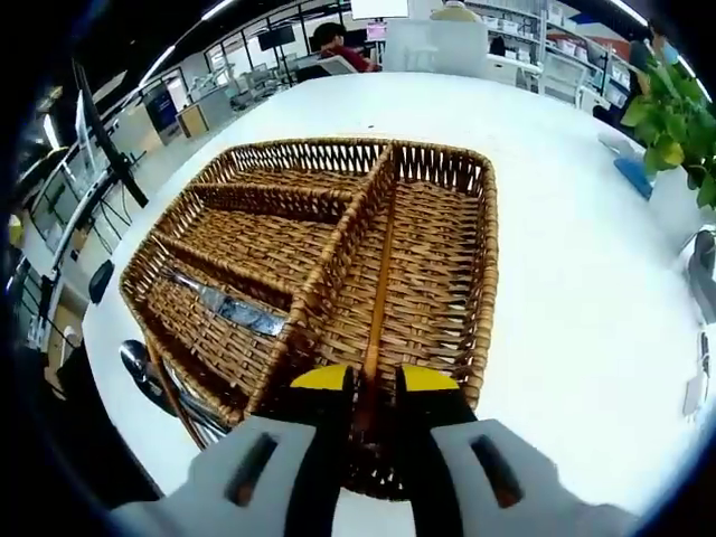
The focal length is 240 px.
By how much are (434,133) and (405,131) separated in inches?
1.79

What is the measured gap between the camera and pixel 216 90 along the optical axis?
3014mm

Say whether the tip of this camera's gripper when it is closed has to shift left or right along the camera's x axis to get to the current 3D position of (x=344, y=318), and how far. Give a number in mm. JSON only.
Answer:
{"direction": "left", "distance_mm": 31}

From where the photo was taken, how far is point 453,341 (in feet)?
0.466

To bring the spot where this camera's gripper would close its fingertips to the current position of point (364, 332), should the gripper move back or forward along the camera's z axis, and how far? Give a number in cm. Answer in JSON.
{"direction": "forward", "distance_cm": 2.6}

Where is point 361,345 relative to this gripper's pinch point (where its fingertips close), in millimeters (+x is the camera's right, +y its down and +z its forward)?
(-18, 0, 21)

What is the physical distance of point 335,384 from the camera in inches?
3.45

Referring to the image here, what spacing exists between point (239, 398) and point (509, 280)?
219 millimetres

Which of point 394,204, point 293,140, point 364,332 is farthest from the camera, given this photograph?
point 293,140

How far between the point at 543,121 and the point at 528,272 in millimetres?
465

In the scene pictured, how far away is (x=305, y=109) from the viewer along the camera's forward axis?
47.4cm

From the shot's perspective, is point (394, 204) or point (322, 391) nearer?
point (322, 391)

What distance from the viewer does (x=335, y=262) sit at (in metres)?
0.148

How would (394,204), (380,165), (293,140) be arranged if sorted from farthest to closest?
(293,140) > (394,204) > (380,165)

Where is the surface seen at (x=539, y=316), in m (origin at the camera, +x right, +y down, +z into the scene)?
(0.129, 0.042, 0.145)

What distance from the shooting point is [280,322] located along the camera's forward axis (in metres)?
0.159

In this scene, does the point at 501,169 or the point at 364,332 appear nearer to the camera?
the point at 364,332

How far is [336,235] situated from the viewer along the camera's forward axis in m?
0.146

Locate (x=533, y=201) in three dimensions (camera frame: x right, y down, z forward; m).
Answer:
(0.179, -0.066, 0.214)

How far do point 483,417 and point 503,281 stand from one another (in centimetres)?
10.5

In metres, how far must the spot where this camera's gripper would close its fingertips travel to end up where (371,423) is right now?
0.042

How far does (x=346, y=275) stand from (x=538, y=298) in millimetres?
154

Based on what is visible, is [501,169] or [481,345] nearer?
[481,345]

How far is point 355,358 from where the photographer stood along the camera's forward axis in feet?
0.470

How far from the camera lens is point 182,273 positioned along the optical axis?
8.07 inches

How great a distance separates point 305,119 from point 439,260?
431 mm

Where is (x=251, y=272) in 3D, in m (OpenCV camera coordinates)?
(-0.080, 0.008, 0.142)
